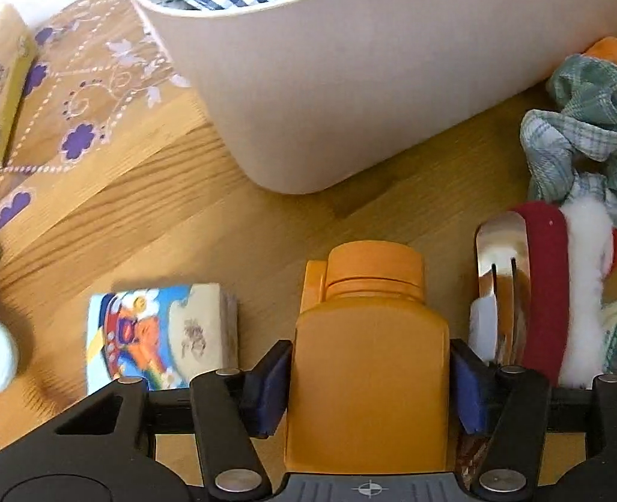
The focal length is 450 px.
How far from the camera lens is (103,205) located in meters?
0.21

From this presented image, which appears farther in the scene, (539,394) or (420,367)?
(420,367)

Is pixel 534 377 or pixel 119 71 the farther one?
pixel 119 71

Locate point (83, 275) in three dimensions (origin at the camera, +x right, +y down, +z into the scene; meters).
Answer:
(-0.110, 0.012, 0.201)

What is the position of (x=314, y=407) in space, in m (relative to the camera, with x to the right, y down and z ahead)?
(0.001, 0.041, 0.114)

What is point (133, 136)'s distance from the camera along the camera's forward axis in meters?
0.23

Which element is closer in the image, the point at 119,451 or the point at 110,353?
the point at 119,451

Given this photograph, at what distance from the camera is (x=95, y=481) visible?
2.34 inches

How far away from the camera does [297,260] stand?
191 mm

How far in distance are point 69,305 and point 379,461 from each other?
16.5 centimetres

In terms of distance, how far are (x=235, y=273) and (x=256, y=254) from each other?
0.01 meters

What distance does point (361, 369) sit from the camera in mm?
114

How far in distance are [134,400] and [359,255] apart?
0.07 m

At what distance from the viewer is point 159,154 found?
22.3cm

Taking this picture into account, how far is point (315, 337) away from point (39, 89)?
0.27 meters

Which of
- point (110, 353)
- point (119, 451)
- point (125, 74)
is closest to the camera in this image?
point (119, 451)

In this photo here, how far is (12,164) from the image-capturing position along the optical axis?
0.768 ft

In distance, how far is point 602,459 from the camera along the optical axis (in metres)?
0.06

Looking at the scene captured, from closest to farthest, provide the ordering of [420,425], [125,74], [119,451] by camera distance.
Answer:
[119,451], [420,425], [125,74]

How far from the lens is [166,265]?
198 millimetres

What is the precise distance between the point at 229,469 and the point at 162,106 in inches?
8.52

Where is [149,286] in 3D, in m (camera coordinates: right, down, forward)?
(-0.072, 0.016, 0.194)
